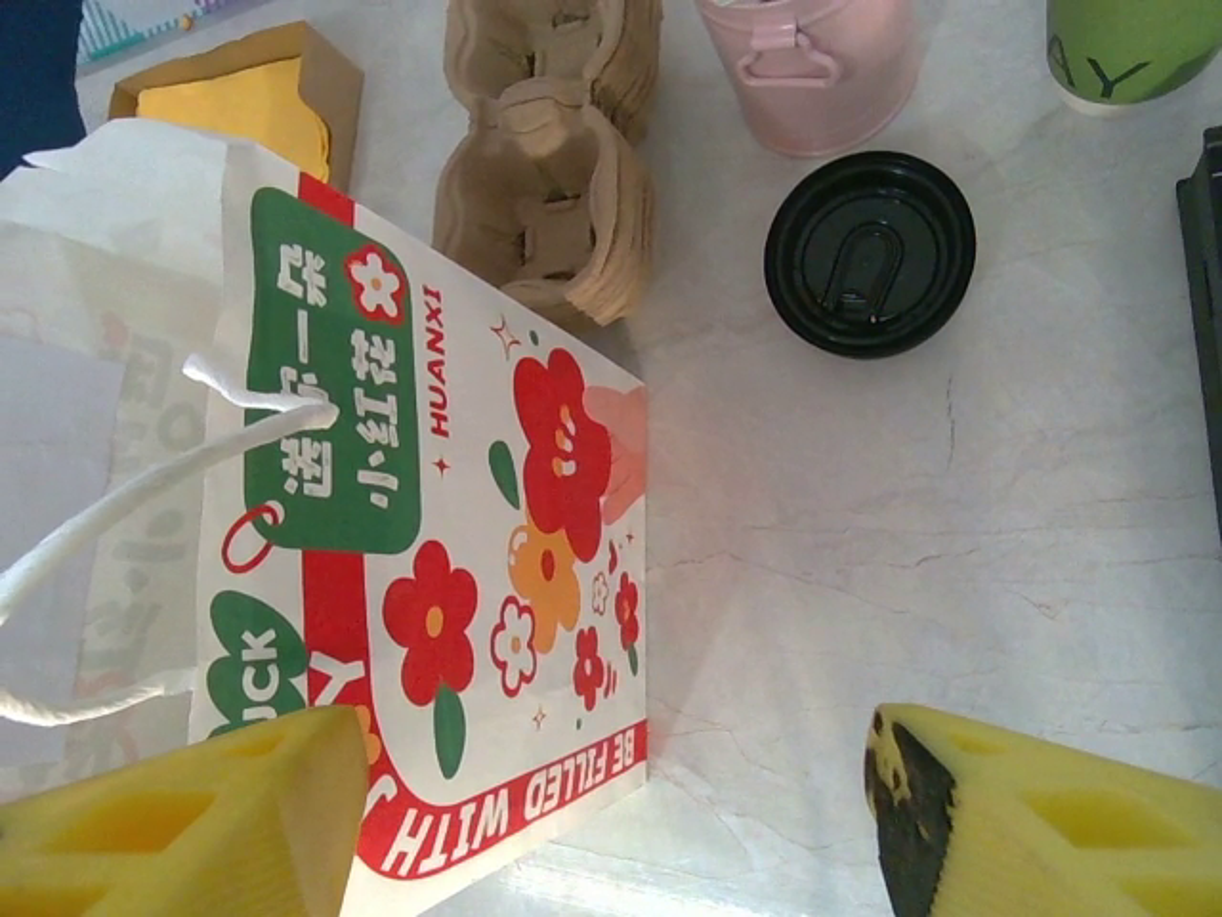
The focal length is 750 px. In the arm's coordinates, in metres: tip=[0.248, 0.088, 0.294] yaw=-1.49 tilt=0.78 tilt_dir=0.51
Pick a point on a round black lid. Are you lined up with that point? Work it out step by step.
Round black lid: pixel (869, 253)
Going straight down, the gripper lands at: (848, 668)
Offset right in the image ~ 0.029 m
Offset up in the image ~ 0.188 m
Image right, in the arm's axes = (cos(yaw), sin(yaw)) = (cos(-1.49), sin(-1.49)) = (0.081, -0.997)
Image up, in the arm's axes = (-sin(yaw), cos(yaw)) = (0.997, 0.081)
Move = offset right * image right + offset up * image up = 0.029 * (0.081, -0.997) + 0.188 * (0.997, 0.081) = (0.190, -0.014) m
Target = tip + move = (0.248, 0.088) + (0.190, -0.014) = (0.438, 0.074) m
Length of the move = sqrt(0.190**2 + (-0.014)**2) = 0.191 m
Lined up (within 0.02 m)? 0.191 >= 0.02, so no
